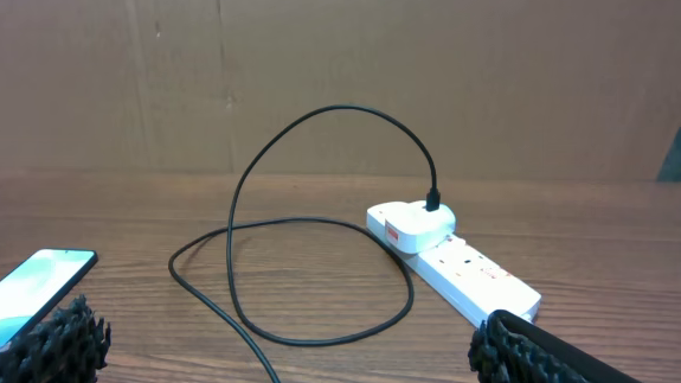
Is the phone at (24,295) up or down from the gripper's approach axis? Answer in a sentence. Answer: To aim directly at the phone at (24,295), the end effector must shift, in its own frame, down.
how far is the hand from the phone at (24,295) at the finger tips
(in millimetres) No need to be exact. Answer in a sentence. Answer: Measured at the fingertips, my distance to the phone at (24,295) is 391 mm.
